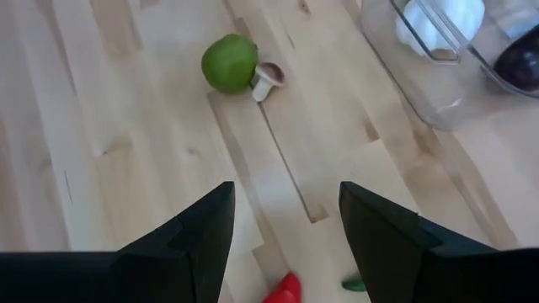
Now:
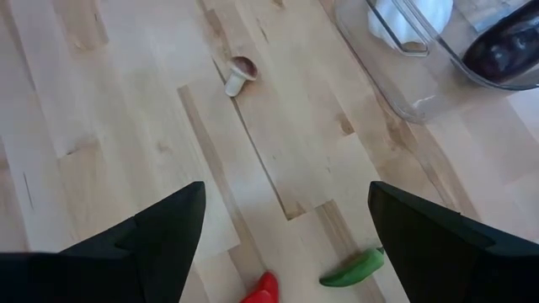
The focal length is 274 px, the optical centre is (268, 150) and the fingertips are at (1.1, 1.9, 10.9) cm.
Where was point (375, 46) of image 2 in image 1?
[402, 53]
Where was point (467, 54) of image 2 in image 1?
[499, 62]
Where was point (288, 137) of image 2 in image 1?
[313, 142]
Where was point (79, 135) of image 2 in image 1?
[114, 136]
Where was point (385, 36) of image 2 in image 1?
[413, 43]
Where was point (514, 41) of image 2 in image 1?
out of view
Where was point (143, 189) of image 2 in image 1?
[173, 189]
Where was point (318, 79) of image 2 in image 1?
[344, 85]
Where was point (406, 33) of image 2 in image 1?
[435, 40]
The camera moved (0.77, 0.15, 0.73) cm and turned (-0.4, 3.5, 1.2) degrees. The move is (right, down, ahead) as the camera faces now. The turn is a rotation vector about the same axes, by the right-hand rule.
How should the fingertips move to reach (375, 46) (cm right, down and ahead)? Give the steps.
In image 1: (402, 53)
Lens distortion: small
Without the rotation = (402, 53) rotated by (0.4, -3.5, -1.2) degrees = (380, 51)
Disparity in x = 380 − 375 = 5 px, too small to triangulate
Depth ≈ 25.4 cm
Right of the camera = (x − centre x) × depth ÷ focal length = (375 − 268) × 25.4 ÷ 274 = 9.9 cm
Down from the camera = (y − centre y) × depth ÷ focal length = (46 − 150) × 25.4 ÷ 274 = -9.6 cm
From the fingertips = (right, down, depth) − fingertips = (9.9, -9.6, 25.4) − (1.1, 1.9, 10.9) = (8.8, -11.5, 14.5) cm
If I closed now, would that point be between the fingertips? no
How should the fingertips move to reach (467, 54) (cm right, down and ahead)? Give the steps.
In image 1: (499, 62)
Lens distortion: small
Without the rotation = (499, 62) rotated by (0.4, -3.5, -1.2) degrees = (470, 60)
Disparity in y = 60 − 54 = 6 px, too small to triangulate
Depth ≈ 22.3 cm
Right of the camera ≈ 16.5 cm
Down from the camera ≈ -8.0 cm
From the fingertips = (right, down, depth) − fingertips = (16.5, -8.0, 22.3) − (1.1, 1.9, 10.9) = (15.4, -9.9, 11.4) cm
If I closed now, would that point be between the fingertips? no
